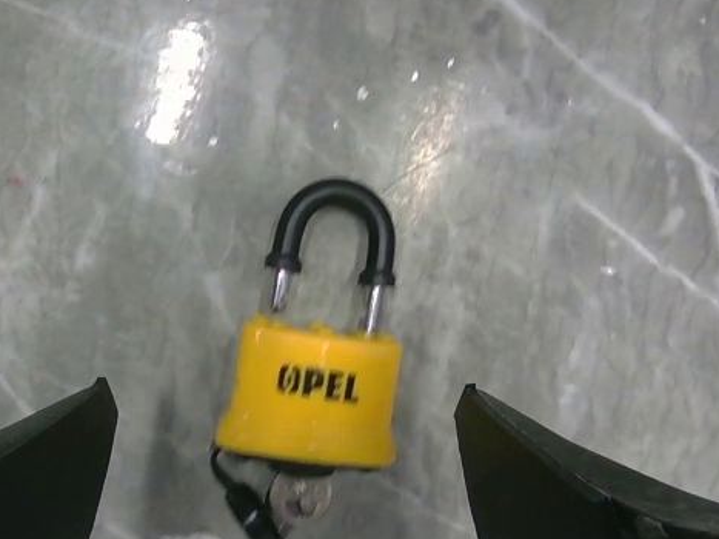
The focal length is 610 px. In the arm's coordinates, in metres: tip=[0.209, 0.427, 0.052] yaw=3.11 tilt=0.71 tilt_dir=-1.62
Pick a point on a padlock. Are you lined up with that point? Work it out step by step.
Padlock: at (311, 410)
Spot straight below the gripper: (283, 395)
Gap right in the image ≈ 0.007 m
Gap up in the image ≈ -0.004 m
Image right, in the arm's axes = (cos(yaw), sin(yaw)) = (cos(3.11), sin(3.11)) = (-1.000, 0.032)
Image up, in the arm's axes = (-sin(yaw), cos(yaw)) = (-0.032, -1.000)
Move = gap right × image right + gap up × image up = 0.007 × (-1.000, 0.032) + (-0.004) × (-0.032, -1.000) = (-0.007, 0.004) m
Target = tip + move = (0.209, 0.427) + (-0.007, 0.004) = (0.202, 0.431) m
Length of the move = √((-0.007)² + 0.004²) = 0.008 m
Lined up (within 0.02 m)? 0.008 < 0.02, so yes
